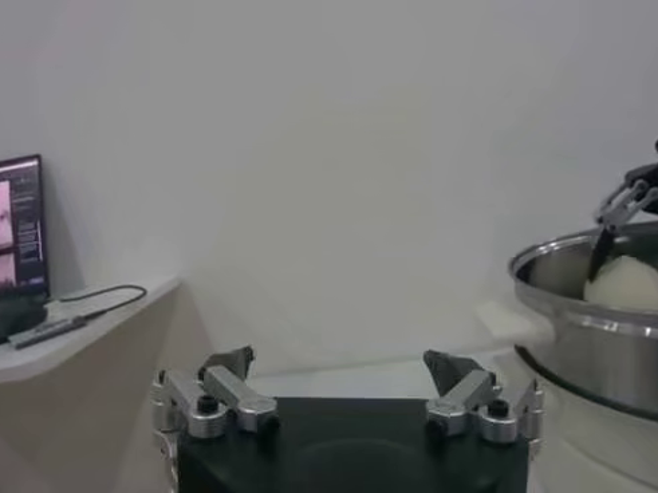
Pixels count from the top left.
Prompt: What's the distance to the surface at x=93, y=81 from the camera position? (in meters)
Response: 0.757 meters

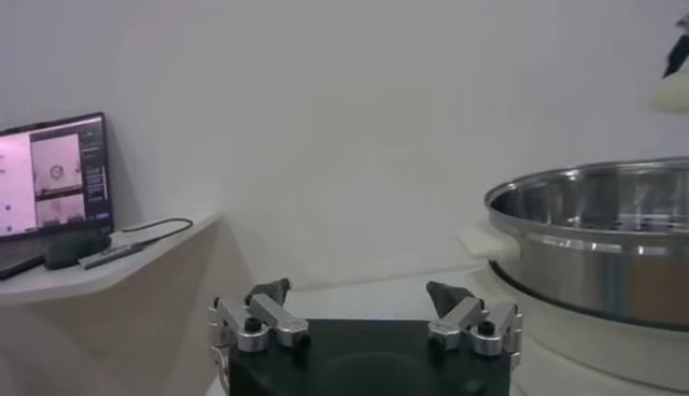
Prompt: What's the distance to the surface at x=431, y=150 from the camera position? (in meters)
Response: 0.709 meters

